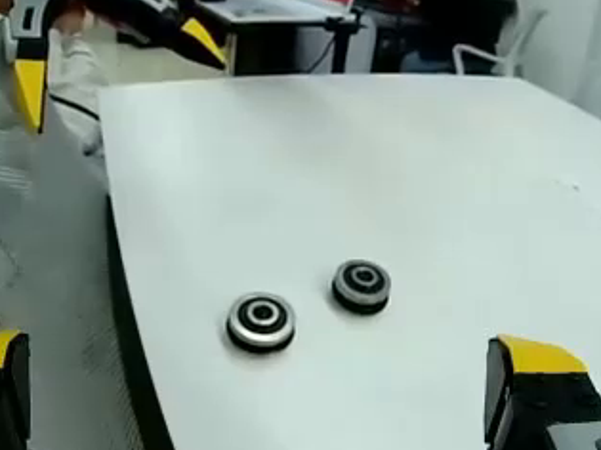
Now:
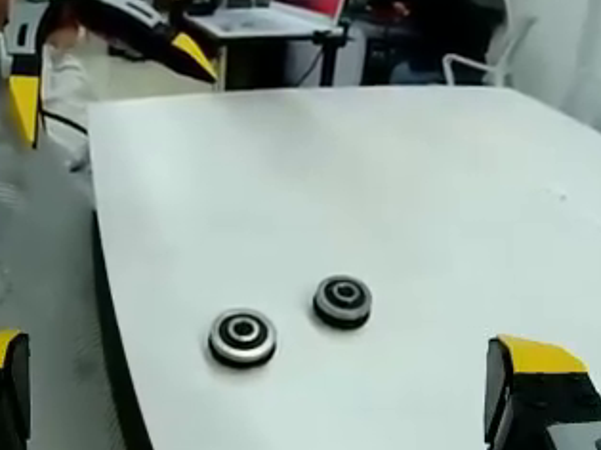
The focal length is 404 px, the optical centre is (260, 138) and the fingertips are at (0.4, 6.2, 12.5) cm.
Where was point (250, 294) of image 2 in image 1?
[269, 278]
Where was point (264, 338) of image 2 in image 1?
[283, 322]
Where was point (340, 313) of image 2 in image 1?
[359, 298]
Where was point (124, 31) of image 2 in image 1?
[133, 16]
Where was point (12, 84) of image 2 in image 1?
[17, 69]
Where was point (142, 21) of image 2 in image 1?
[151, 6]
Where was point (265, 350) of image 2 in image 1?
[284, 335]
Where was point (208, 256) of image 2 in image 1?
[225, 240]
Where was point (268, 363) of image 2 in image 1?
[286, 348]
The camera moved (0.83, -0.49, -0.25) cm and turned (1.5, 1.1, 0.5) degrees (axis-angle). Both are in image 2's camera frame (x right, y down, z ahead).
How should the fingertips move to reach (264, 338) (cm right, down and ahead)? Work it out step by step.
Match in image 1: (283, 322)
Lens distortion: too large to triangulate
Depth by eye ~ 23.2 cm
Right of the camera ~ 0.2 cm
Down from the camera ~ 12.6 cm
Offset = (right, down, depth) - fingertips = (0.2, 12.6, 23.2) - (0.4, 6.2, 12.5) = (-0.2, 6.4, 10.7) cm
Between the fingers? no
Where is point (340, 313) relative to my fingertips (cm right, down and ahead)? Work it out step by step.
Match in image 1: (359, 298)
Lens distortion: too large to triangulate
Depth by eye ~ 25.5 cm
Right of the camera ~ 5.5 cm
Down from the camera ~ 12.0 cm
Offset = (right, down, depth) - fingertips = (5.5, 12.0, 25.5) - (0.4, 6.2, 12.5) = (5.1, 5.8, 13.0) cm
Between the fingers? no
